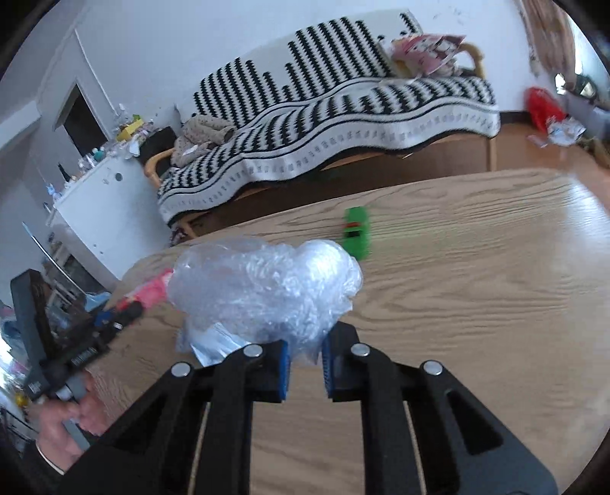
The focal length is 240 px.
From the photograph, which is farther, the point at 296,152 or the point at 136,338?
the point at 296,152

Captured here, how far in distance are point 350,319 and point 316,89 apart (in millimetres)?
1232

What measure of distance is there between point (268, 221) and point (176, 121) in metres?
1.624

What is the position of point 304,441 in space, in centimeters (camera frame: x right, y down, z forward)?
(-0.1, 16.8, 15.5)

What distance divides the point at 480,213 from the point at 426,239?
0.092 meters

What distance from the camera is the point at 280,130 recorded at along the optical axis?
809mm

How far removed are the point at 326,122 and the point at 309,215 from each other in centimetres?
53.6

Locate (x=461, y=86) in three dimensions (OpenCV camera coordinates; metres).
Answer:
(0.572, -0.603, 0.556)

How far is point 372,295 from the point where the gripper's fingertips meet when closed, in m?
0.128

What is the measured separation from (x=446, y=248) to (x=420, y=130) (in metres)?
0.658

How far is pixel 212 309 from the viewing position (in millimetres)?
98

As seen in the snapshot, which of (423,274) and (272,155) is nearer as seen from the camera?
(423,274)

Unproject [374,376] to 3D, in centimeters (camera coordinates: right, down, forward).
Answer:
(2.1, 4.0, 6.3)

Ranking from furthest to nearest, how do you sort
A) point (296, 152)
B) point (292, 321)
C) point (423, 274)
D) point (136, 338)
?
1. point (296, 152)
2. point (136, 338)
3. point (423, 274)
4. point (292, 321)

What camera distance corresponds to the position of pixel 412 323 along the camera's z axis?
196 millimetres

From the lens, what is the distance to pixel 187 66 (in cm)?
108.4

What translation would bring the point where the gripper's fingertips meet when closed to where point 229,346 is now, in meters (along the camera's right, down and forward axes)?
(-0.079, 0.062, 0.087)

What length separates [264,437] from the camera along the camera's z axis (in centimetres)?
16.6

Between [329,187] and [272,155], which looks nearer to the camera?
[272,155]

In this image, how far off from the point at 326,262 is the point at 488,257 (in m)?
0.215

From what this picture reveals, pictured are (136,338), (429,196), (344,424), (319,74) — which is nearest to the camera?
(344,424)

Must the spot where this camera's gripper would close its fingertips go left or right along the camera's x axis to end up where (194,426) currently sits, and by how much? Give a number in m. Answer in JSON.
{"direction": "left", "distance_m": 0.037}

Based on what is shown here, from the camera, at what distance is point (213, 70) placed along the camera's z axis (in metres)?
1.110

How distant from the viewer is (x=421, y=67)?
67.6 centimetres

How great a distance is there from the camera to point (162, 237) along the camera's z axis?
60.52 inches

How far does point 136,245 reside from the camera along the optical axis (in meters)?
1.290

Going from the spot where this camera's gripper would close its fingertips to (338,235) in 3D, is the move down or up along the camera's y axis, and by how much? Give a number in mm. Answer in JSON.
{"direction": "up", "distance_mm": 57}
